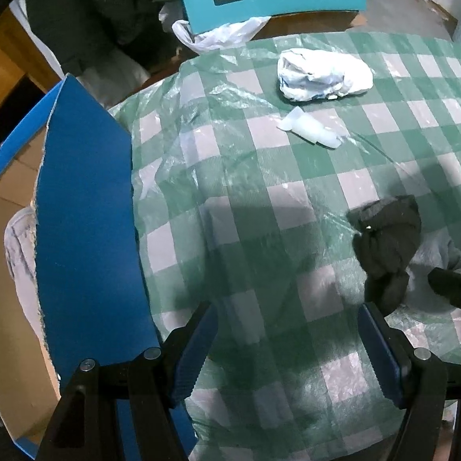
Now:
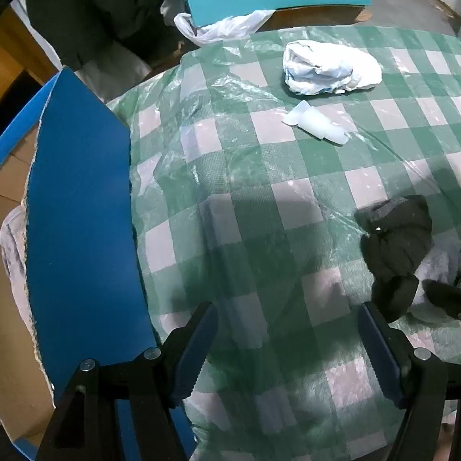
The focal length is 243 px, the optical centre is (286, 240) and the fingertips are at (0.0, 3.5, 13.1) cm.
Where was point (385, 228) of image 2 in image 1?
[375, 227]
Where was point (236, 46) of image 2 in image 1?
[233, 54]
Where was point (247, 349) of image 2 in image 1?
[245, 345]
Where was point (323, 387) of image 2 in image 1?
[319, 382]
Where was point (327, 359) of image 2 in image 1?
[322, 355]
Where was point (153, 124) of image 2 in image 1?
[154, 130]
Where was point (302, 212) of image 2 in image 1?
[297, 213]
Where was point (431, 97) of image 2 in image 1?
[423, 100]
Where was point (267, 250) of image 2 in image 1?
[263, 251]
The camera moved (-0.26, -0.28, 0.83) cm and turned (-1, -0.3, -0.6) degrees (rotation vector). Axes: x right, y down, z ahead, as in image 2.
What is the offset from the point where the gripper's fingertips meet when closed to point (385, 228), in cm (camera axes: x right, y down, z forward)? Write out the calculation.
Same point in image 1: (375, 227)
Lens distortion: small
Without the rotation = (375, 227) rotated by (1, 0.3, 0.6) degrees = (377, 224)
Disparity in x = 377 - 385 = -8 px, too small to triangulate
Estimated depth ≈ 14.5 cm
Right of the camera ≈ 6.2 cm
Down from the camera ≈ -0.8 cm
Offset = (right, down, depth) - fingertips = (6.2, -0.8, 14.5) - (0.0, 3.5, 13.1) = (6.2, -4.3, 1.4) cm
Between the fingers? no
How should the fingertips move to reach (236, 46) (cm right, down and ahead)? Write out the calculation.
Same point in image 1: (233, 54)
Lens distortion: too large to triangulate
Estimated depth ≈ 17.8 cm
Right of the camera ≈ -4.9 cm
Down from the camera ≈ -19.0 cm
Offset = (right, down, depth) - fingertips = (-4.9, -19.0, 17.8) - (0.0, 3.5, 13.1) = (-4.9, -22.5, 4.7) cm
Between the fingers? no
